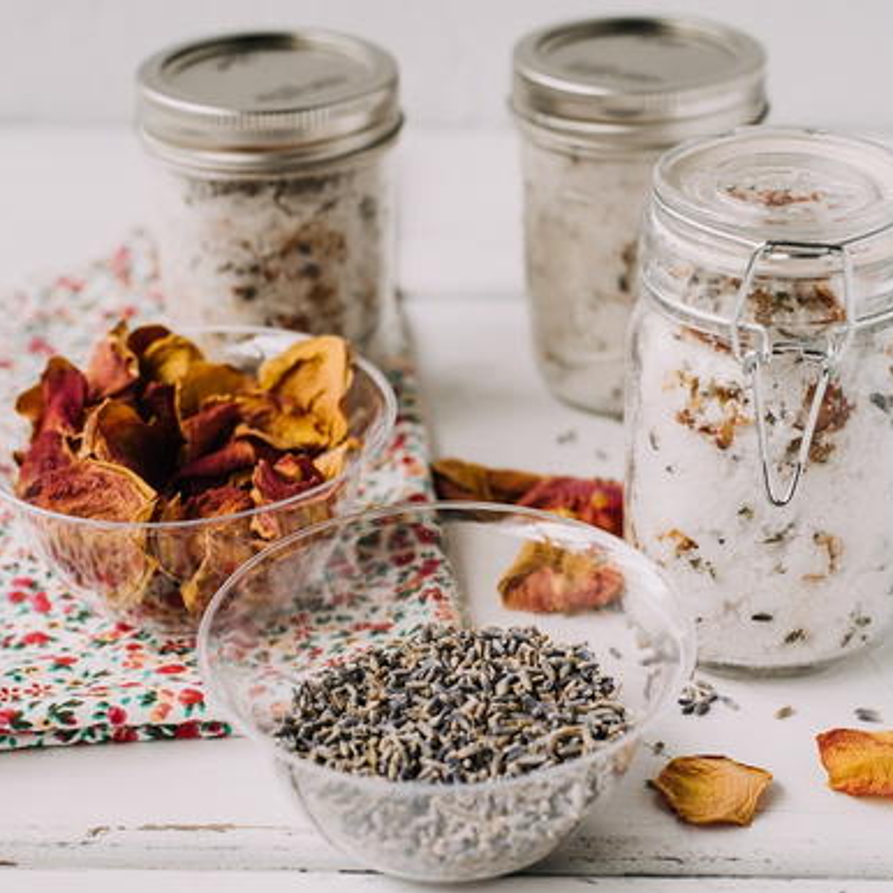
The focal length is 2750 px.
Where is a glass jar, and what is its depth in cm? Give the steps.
Location: (778, 389)
Opposite edges: (778, 672), (783, 130)
Size in pixels = sqrt((783 - 778)**2 + (672 - 130)**2) = 542 px
Actual size ~ 12.9 cm
Distance = focal length * actual size / size in pixels = 2750 * 12.9 / 542 = 65.5 cm
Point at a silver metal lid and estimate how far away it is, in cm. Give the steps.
Location: (267, 100)
Opposite edges: (137, 109), (396, 91)
Size in pixels = sqrt((396 - 137)**2 + (109 - 91)**2) = 260 px
Actual size ~ 7.3 cm
Distance = focal length * actual size / size in pixels = 2750 * 7.3 / 260 = 77.2 cm
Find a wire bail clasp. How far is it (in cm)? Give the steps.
Location: (796, 348)
Opposite edges: (778, 505), (799, 244)
Size in pixels = sqrt((799 - 778)**2 + (505 - 244)**2) = 262 px
Actual size ~ 6.0 cm
Distance = focal length * actual size / size in pixels = 2750 * 6.0 / 262 = 63.0 cm
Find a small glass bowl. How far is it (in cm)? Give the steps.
Location: (394, 600)
Opposite edges: (200, 637), (667, 706)
Size in pixels = sqrt((667 - 200)**2 + (706 - 637)**2) = 472 px
Actual size ~ 11.4 cm
Distance = focal length * actual size / size in pixels = 2750 * 11.4 / 472 = 66.4 cm
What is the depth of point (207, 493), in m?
0.69
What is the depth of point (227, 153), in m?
0.76
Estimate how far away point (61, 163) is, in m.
1.00
